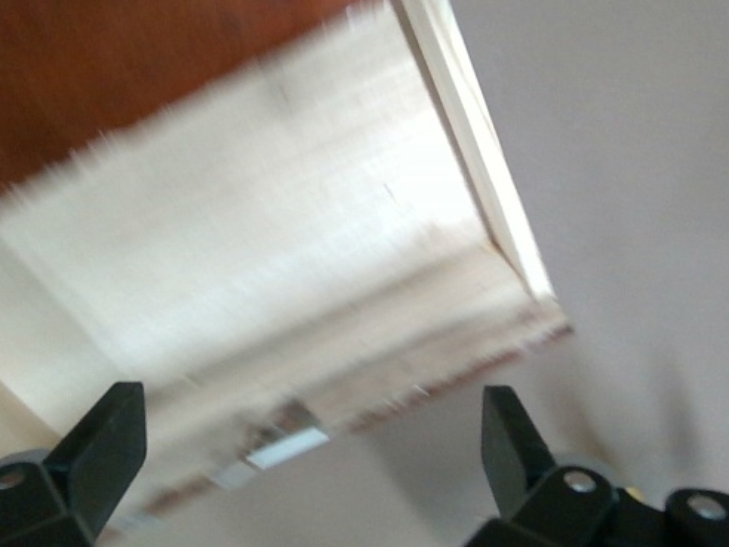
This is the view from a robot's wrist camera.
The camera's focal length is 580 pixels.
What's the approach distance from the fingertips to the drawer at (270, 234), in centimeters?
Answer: 20.7
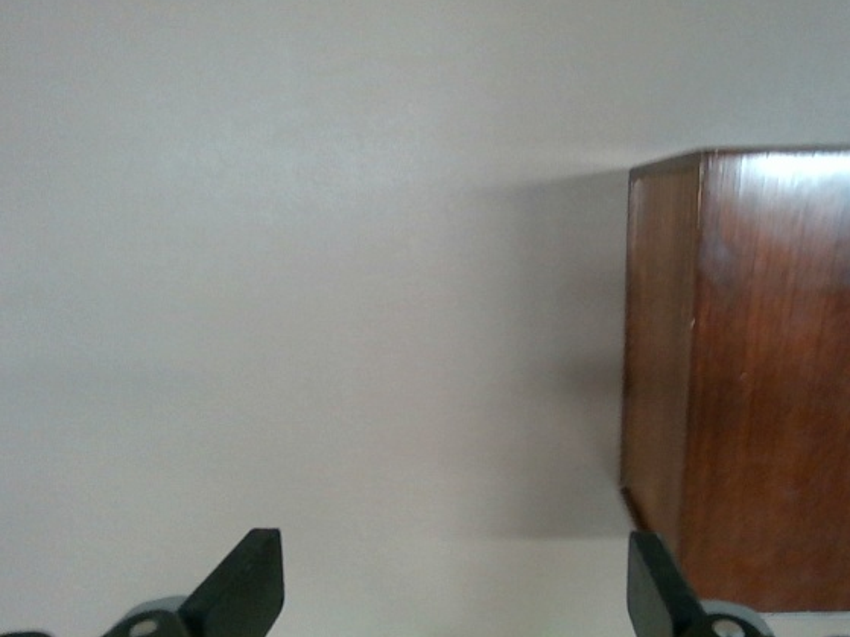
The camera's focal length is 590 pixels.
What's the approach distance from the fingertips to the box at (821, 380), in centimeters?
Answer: 24.5
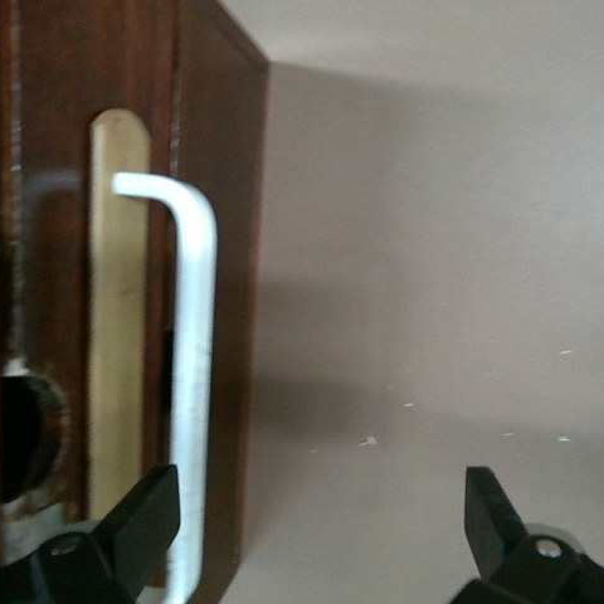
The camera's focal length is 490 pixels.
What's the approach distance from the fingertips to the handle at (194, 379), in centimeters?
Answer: 1.8
